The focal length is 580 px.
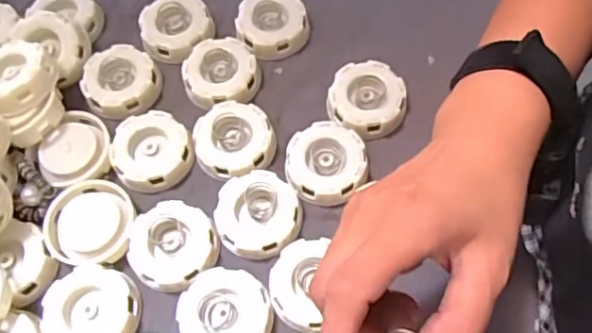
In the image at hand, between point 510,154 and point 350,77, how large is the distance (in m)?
0.217

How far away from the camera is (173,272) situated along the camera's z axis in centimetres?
40.8

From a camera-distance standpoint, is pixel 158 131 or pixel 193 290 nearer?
pixel 193 290

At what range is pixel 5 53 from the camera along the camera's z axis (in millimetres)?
458

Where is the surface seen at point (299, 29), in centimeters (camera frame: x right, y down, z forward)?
(0.3, -11.7, 48.8)

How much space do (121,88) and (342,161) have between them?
0.191 metres

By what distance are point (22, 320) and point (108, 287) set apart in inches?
2.32

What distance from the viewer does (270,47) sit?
48.4 centimetres

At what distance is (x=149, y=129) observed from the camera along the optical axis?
0.458 m

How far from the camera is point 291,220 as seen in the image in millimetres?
418

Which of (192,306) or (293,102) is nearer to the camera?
(192,306)

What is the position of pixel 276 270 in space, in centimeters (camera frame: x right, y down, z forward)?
(-1.4, 7.2, 40.1)

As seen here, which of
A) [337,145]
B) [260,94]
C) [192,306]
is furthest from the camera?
[260,94]

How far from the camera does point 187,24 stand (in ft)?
1.638

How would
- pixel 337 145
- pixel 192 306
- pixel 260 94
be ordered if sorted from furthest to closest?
pixel 260 94 > pixel 337 145 > pixel 192 306

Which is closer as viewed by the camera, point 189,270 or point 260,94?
point 189,270

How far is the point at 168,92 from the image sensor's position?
48.6 centimetres

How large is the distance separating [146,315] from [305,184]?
0.480 feet

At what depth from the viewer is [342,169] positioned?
0.432m

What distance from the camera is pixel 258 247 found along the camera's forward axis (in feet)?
1.347

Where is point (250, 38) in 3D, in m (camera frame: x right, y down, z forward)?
(-0.038, -0.108, 0.483)

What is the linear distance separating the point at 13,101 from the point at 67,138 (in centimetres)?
4.6

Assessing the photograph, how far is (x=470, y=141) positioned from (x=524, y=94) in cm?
3.8
